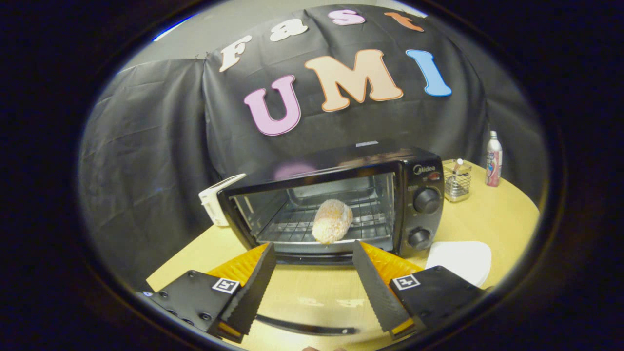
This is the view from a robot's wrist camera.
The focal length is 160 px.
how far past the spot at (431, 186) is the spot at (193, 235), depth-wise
About 18.2 inches

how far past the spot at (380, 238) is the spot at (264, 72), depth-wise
About 13.5 inches

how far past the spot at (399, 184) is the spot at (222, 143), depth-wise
About 23.6 inches

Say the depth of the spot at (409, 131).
About 21.5 inches

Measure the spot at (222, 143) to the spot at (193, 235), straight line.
About 24.2 inches

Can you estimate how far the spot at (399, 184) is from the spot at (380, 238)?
About 5.1 inches

